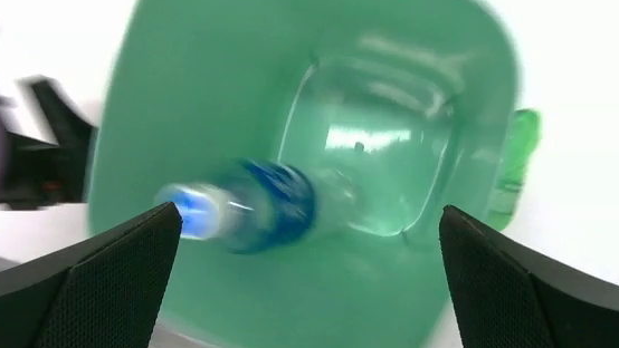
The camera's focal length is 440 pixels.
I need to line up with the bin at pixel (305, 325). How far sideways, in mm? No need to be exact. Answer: Left 6 mm.
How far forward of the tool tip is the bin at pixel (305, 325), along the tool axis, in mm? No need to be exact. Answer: 8 mm.
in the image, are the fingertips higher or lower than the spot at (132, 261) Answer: Higher.
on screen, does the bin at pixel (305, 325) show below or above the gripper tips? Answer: Below.
